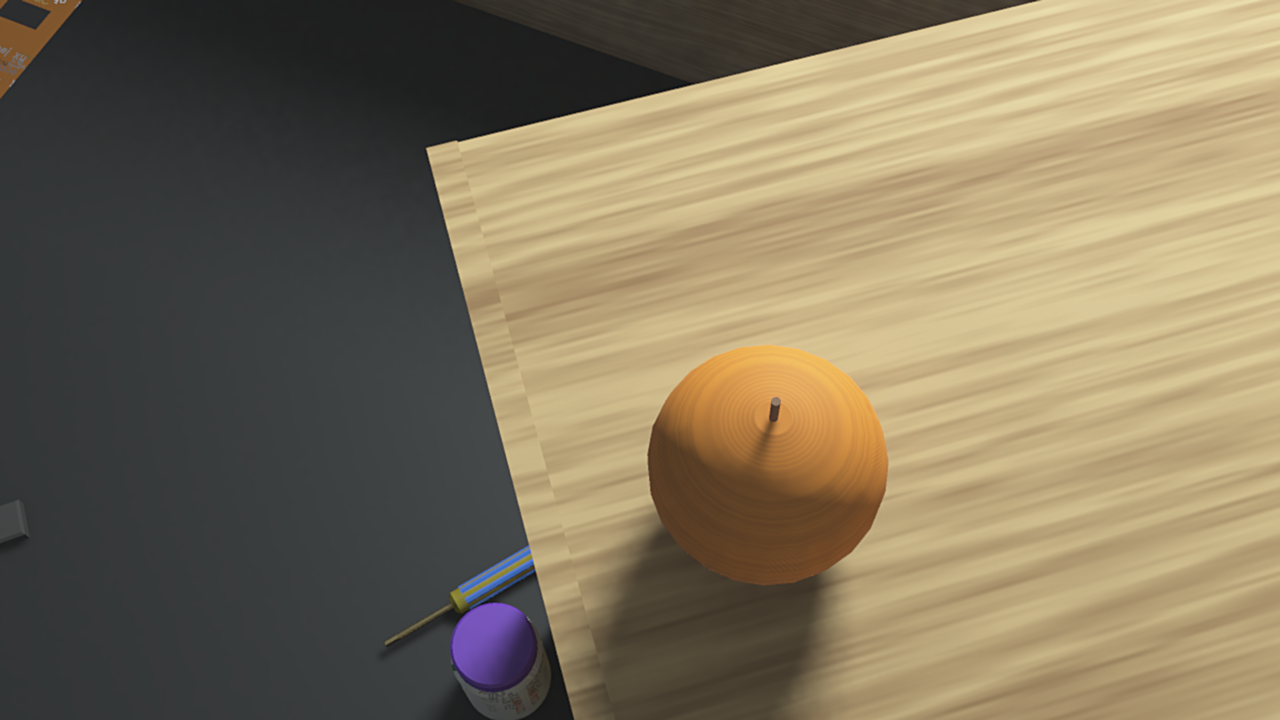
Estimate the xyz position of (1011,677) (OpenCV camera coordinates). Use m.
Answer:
(0.106, 0.091, 0.384)

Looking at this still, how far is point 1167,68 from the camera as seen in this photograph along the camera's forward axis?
482 mm

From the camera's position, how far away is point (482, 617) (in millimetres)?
888

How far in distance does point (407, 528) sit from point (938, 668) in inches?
27.00

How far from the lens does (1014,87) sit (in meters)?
0.479

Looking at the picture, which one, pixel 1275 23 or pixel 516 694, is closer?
pixel 1275 23

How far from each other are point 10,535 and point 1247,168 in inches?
35.35

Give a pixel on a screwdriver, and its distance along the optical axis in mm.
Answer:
(479, 589), 976 mm

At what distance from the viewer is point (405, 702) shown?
0.958m

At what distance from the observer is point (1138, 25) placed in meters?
0.491

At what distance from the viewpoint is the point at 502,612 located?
889 millimetres

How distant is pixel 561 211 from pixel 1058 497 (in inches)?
7.37

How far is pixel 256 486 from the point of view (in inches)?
40.82

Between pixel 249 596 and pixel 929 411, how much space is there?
2.320 ft

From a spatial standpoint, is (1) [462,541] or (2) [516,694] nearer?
(2) [516,694]

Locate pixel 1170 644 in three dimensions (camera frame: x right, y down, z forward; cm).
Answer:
(15.3, 8.2, 38.7)

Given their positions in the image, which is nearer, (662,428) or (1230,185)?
(662,428)

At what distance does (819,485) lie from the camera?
351 millimetres
